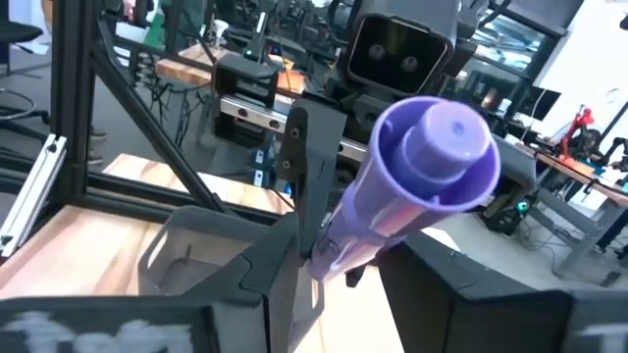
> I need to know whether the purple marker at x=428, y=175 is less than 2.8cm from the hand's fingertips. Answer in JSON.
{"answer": false}
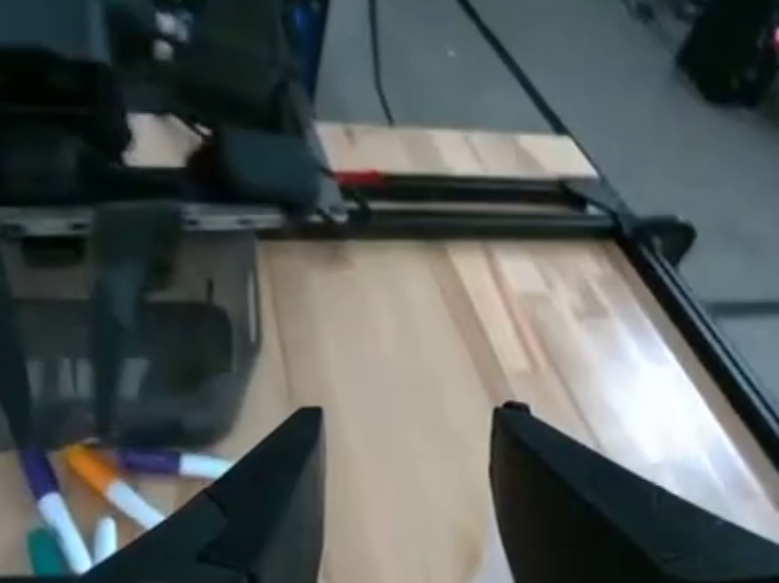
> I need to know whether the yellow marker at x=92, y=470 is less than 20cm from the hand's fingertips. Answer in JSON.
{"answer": false}
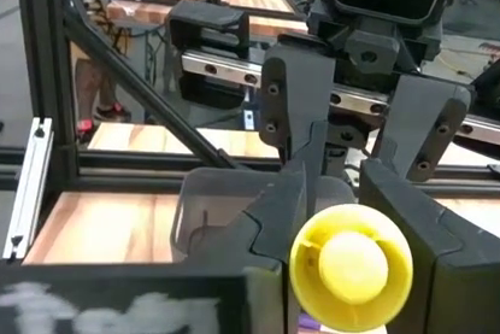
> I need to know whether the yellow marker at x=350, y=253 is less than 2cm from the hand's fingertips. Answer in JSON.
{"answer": false}
